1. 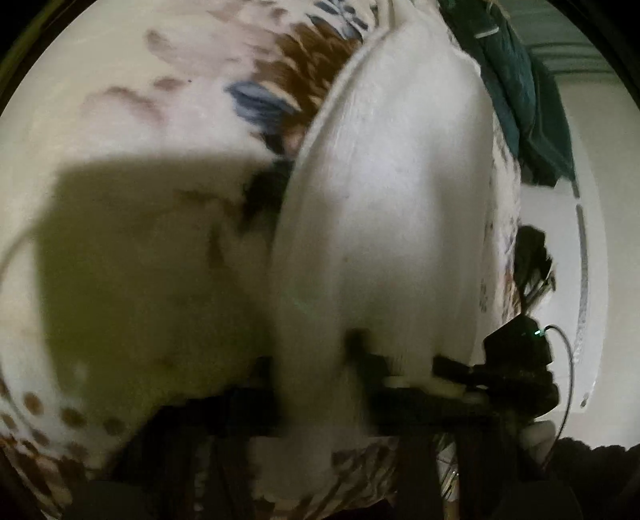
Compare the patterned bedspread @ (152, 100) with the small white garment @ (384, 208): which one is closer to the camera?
The patterned bedspread.
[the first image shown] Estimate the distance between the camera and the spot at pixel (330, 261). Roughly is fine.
110 millimeters.
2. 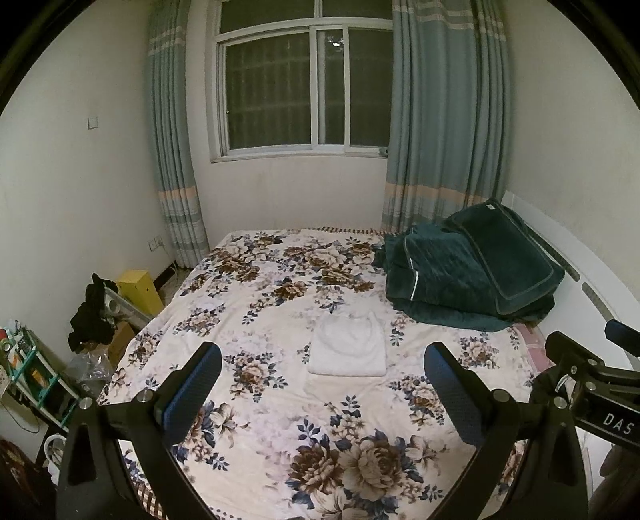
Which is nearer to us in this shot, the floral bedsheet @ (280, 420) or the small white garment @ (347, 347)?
The floral bedsheet.
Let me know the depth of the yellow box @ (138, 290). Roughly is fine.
1391 millimeters.
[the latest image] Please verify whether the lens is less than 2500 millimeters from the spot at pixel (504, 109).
Yes.
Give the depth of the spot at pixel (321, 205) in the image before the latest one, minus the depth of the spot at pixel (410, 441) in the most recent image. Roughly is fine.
-430 millimeters.
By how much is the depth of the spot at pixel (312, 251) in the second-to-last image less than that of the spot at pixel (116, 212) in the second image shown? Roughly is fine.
1232 millimeters.
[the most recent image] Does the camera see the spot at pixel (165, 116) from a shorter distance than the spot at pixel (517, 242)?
No.
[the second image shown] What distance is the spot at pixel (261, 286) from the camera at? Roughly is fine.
1101 millimeters.
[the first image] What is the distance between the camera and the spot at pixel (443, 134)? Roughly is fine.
179 millimeters.
